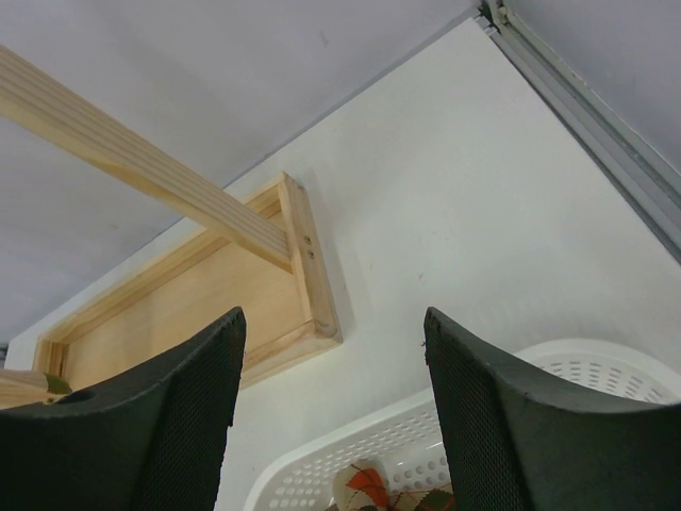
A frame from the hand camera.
Query: Along the optical axis, what's the offset from the spot at [551, 412] to the spot at [139, 174]? Use centimetres.
Result: about 26.9cm
Query: Measure the spot at [180, 42] to the spot at [572, 46], straight line. Use centimetres.
Result: about 46.4cm
Query: what is distance between the spot at [131, 32] and the spot at [593, 137]
Use centimetres.
Result: about 53.9cm
Query: How far is the spot at [180, 42] from me, looking through this camera? Use centimetres.
Result: about 52.2cm
